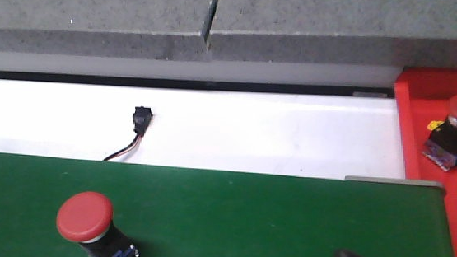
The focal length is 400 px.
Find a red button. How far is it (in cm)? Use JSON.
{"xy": [84, 217], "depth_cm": 26.5}
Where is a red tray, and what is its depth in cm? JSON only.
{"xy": [422, 90], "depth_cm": 45.9}
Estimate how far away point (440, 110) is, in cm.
45.9
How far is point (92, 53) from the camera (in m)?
0.508
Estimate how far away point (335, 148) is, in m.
0.451
